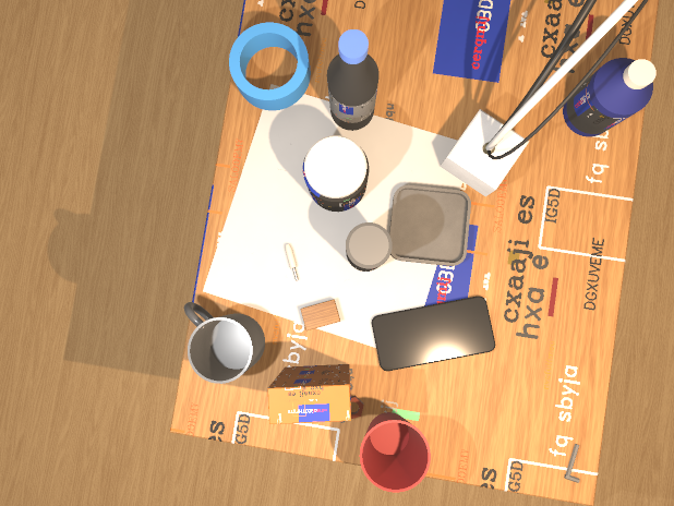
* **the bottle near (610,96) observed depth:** 28.8 inches
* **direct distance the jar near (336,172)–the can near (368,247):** 3.7 inches
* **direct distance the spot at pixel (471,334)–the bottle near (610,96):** 13.1 inches
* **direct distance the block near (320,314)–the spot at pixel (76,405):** 43.0 inches
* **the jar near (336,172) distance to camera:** 28.7 inches
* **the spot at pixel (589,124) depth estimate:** 31.7 inches
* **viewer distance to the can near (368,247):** 28.1 inches
